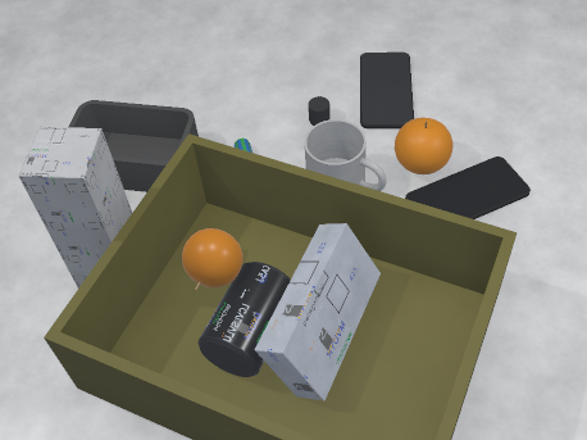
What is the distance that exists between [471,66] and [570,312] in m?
0.429

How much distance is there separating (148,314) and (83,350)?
0.160 metres

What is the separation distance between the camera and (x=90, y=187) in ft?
2.491

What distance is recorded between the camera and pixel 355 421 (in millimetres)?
798

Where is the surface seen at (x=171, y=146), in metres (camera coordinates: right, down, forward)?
(-0.174, -0.104, 1.054)

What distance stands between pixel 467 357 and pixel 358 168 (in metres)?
0.315

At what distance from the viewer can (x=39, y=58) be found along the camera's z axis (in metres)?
1.192

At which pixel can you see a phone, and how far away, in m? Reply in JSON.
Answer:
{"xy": [386, 90], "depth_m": 1.091}

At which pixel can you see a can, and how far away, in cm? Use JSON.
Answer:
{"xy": [242, 320], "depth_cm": 79.6}

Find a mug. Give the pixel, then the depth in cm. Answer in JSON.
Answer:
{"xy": [340, 149], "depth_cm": 100.7}

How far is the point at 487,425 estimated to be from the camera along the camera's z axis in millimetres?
791

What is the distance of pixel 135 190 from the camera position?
101.1 cm

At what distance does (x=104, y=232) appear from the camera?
81.5 centimetres

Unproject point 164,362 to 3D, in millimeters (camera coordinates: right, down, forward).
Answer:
(-147, 162, 852)

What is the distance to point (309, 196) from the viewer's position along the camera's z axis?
879 millimetres

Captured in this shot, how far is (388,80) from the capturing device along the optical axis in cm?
110.3

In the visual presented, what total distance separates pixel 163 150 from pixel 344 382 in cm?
43.0

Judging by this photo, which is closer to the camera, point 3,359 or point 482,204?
point 3,359
